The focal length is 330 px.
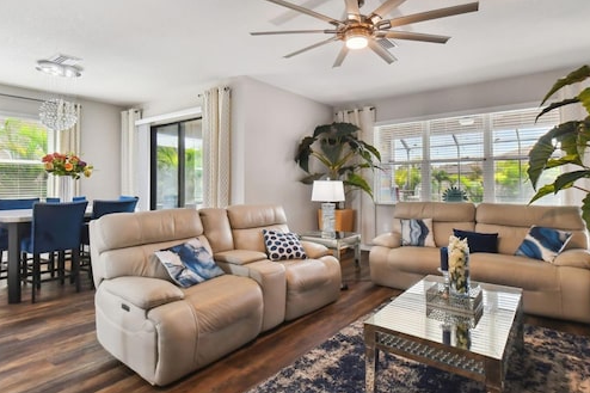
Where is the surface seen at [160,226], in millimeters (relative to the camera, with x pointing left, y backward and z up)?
(1074, -2729, -240)

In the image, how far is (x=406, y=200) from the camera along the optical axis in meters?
5.26

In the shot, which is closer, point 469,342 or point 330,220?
point 469,342

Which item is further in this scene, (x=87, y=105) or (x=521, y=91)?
(x=87, y=105)

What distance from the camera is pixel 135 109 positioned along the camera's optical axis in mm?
6037

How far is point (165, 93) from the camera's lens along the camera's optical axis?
5.46 metres

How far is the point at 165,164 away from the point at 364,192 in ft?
11.7

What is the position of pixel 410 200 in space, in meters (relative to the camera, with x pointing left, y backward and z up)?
(-1.88, -5.24, -0.06)

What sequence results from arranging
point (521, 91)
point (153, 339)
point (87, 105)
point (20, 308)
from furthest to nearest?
1. point (87, 105)
2. point (521, 91)
3. point (20, 308)
4. point (153, 339)

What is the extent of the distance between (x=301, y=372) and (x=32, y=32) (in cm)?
382

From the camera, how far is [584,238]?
2989mm

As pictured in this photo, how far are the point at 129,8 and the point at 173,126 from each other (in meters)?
3.19

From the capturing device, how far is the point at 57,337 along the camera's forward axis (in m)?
2.65

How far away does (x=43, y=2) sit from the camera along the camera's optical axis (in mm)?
2711

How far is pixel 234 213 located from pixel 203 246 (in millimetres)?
670

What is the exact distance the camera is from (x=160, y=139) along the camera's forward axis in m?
6.08

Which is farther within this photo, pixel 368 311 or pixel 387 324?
pixel 368 311

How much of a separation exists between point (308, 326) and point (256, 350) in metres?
0.54

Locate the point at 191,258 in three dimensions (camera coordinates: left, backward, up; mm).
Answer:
(789, -2598, -479)

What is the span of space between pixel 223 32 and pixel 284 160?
2.24 meters

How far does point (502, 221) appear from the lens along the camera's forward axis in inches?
138

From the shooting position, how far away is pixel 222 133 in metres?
4.61

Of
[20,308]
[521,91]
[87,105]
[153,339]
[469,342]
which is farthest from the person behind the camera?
[87,105]
